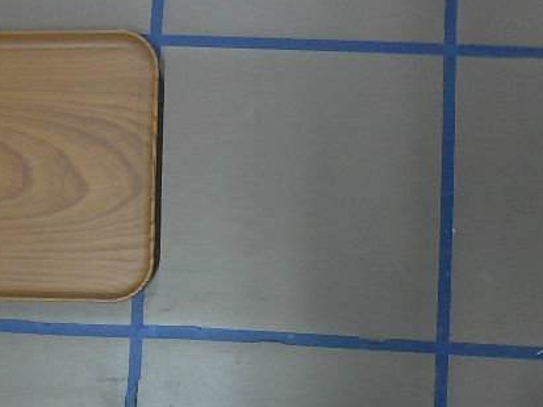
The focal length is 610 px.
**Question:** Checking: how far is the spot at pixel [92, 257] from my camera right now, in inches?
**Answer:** 19.0

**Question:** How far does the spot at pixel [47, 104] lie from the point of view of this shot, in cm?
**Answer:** 50.1

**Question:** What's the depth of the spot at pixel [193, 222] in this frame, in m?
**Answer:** 0.491

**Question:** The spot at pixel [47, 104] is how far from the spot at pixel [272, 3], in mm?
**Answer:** 205

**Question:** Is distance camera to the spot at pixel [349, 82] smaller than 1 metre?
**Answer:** yes

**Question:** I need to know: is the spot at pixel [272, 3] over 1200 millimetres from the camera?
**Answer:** no

